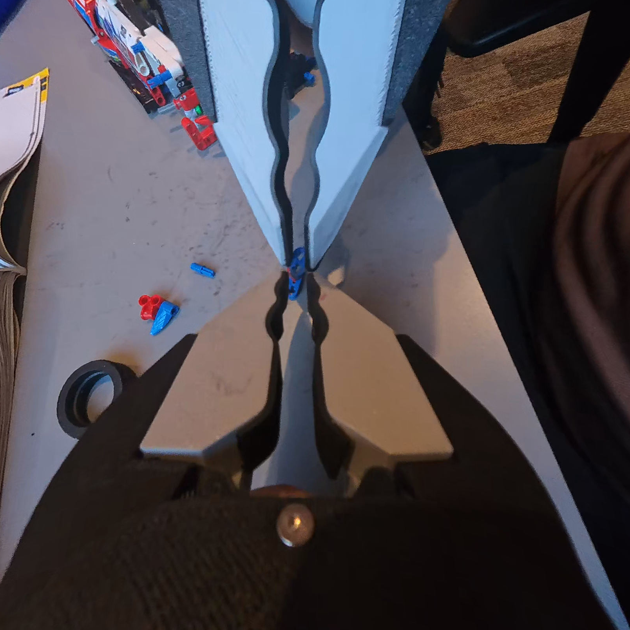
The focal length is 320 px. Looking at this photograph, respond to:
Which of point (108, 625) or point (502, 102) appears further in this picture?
point (502, 102)

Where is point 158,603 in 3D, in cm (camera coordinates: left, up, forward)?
(2.1, -3.8, 4.2)

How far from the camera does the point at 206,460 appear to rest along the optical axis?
6.3 cm

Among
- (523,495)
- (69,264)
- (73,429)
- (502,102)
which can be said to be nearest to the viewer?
(523,495)

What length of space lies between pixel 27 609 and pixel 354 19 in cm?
14.9

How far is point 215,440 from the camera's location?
0.216ft

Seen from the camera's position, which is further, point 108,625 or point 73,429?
point 73,429

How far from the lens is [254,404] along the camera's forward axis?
0.242 feet

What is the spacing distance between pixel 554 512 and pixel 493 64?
1.474 meters

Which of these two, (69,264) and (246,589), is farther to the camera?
(69,264)

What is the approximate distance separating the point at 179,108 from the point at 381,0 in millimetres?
206

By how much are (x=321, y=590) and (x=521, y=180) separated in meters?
0.330

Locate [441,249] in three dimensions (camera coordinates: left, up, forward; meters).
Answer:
(-0.069, 0.037, 0.177)

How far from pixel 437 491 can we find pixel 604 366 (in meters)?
0.183

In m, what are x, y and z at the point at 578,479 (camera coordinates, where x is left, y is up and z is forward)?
(-0.175, -0.110, 0.226)

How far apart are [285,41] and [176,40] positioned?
3.7 cm

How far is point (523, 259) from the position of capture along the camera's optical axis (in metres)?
0.259

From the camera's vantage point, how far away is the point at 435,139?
3.336 feet

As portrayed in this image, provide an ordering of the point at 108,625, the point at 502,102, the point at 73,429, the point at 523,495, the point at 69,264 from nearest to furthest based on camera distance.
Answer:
1. the point at 108,625
2. the point at 523,495
3. the point at 73,429
4. the point at 69,264
5. the point at 502,102

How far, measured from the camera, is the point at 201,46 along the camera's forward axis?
0.102 meters

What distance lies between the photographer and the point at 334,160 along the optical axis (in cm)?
11.4

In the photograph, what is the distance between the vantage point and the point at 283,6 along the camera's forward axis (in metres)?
0.116

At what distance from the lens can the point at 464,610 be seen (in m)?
0.044
